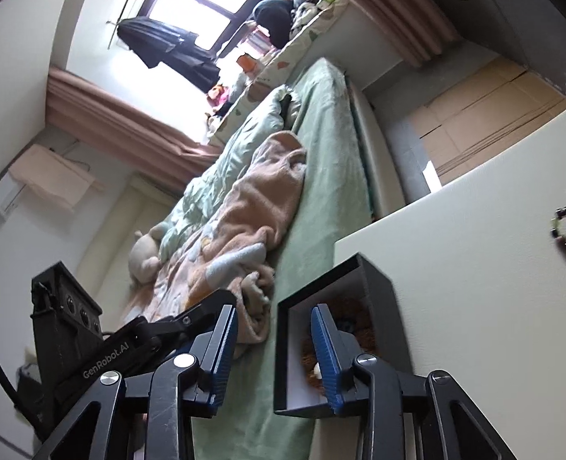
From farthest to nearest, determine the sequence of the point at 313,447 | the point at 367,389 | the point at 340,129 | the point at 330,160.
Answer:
the point at 340,129, the point at 330,160, the point at 313,447, the point at 367,389

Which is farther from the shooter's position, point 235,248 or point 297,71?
point 297,71

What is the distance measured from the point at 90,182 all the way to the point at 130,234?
632mm

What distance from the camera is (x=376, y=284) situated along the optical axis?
192 millimetres

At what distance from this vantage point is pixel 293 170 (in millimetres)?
522

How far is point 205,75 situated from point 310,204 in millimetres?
2007

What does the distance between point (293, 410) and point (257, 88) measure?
5.880 ft

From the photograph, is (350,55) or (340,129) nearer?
(340,129)

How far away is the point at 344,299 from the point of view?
22.7 cm

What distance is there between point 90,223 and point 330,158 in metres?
2.29

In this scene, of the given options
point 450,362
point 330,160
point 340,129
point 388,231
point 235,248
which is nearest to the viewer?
point 450,362

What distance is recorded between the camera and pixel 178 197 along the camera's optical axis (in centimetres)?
233.7

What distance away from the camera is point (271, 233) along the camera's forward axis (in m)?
0.45

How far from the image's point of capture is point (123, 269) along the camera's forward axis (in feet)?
6.24

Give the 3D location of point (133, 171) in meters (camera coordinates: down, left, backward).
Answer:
(-0.619, 1.511, -2.234)

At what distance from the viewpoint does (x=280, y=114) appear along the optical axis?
0.84m

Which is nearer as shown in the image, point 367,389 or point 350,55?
point 367,389

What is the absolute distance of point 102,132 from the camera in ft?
5.58

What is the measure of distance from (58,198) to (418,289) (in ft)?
7.98

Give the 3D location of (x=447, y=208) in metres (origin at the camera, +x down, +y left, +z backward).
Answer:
(-0.024, -0.163, -0.216)

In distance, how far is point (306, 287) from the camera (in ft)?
0.77

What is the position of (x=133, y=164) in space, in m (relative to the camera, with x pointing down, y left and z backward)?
(-0.634, 1.384, -2.037)

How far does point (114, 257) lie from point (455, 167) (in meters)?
2.45
